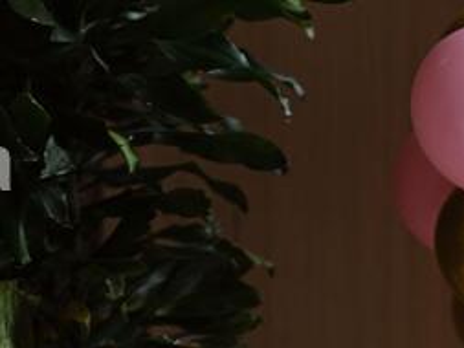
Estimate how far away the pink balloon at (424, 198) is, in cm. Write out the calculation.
Edge pixels: (411, 133), (431, 247)
Physical size ≈ 15.7 cm
Size in the image = √((431 − 411)² + (247 − 133)²) = 116 px
Focal length ≈ 2030 px
Depth = focal length × physical size ÷ size in the image = 2030 × 15.7 ÷ 116 = 274.8 cm
